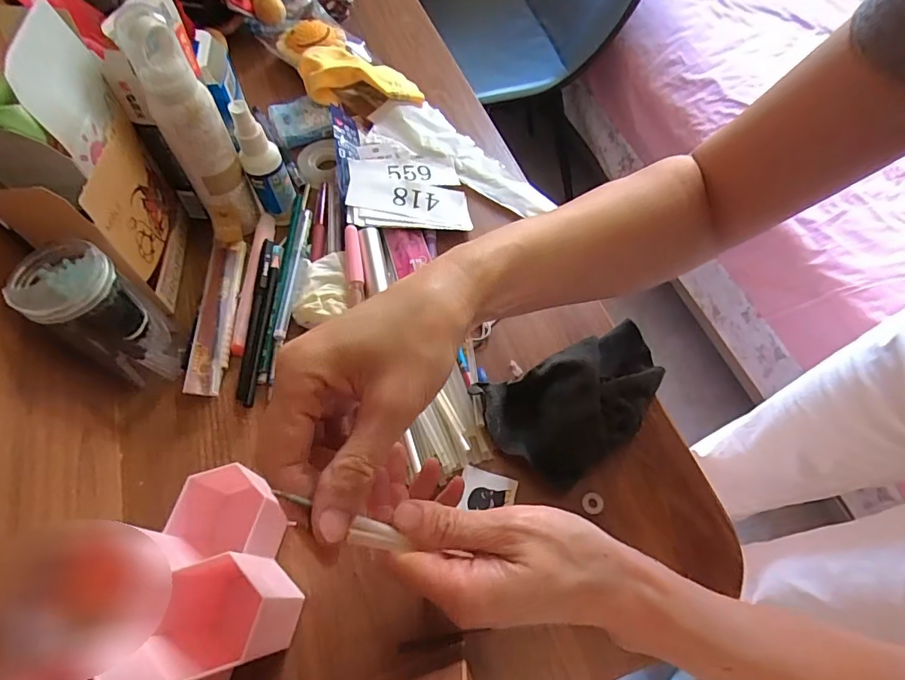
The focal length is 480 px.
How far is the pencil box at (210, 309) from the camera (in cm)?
39.7
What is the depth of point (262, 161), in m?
0.399
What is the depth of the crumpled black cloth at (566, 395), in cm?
35.8
